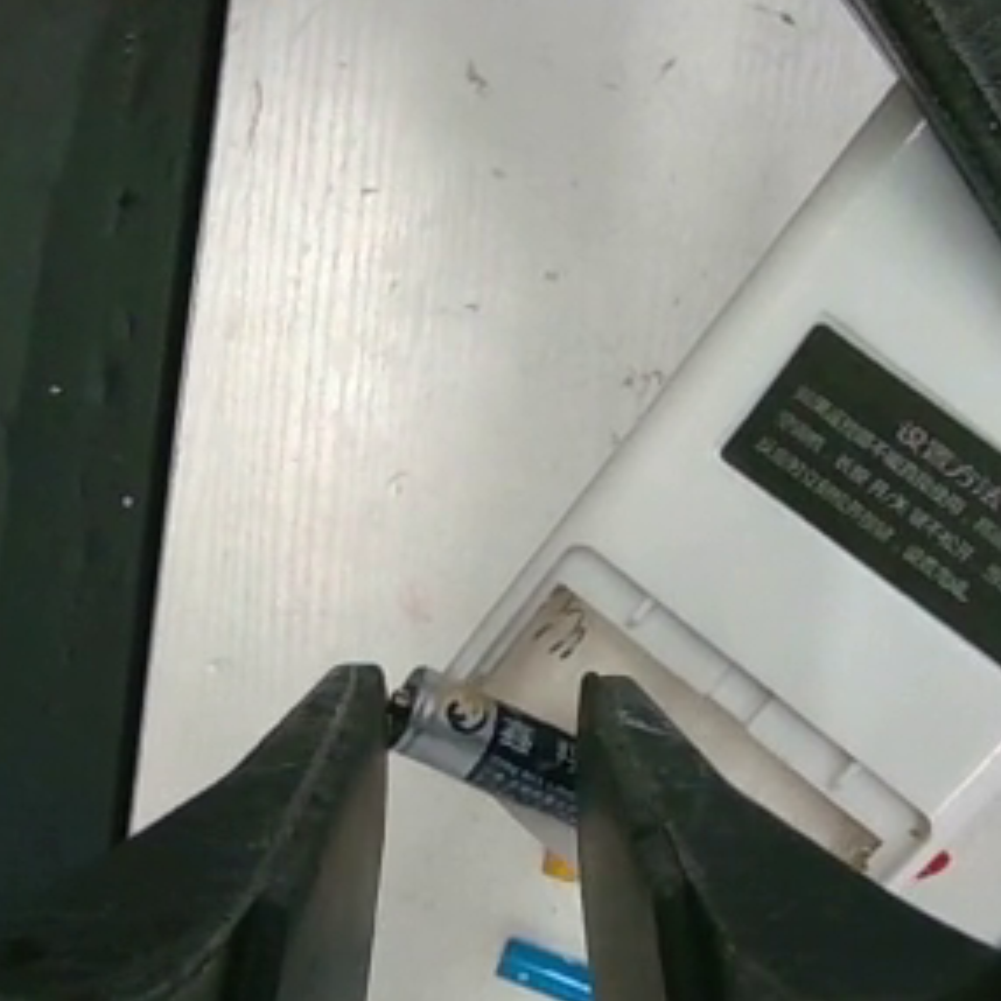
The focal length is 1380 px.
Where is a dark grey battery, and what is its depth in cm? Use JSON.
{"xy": [491, 747], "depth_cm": 15.0}
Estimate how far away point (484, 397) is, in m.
0.350
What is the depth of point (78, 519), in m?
0.357
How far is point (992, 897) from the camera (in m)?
0.341
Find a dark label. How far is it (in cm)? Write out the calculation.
Position in the image: (848, 449)
Endpoints: (871, 569), (972, 431)
Size in pixels = sqrt((972 - 871)^2 + (569 - 431)^2) = 171 px
Physical size: about 1.7 cm
Distance = focal length * physical size / size in pixels = 1380 * 1.7 / 171 = 13.7 cm
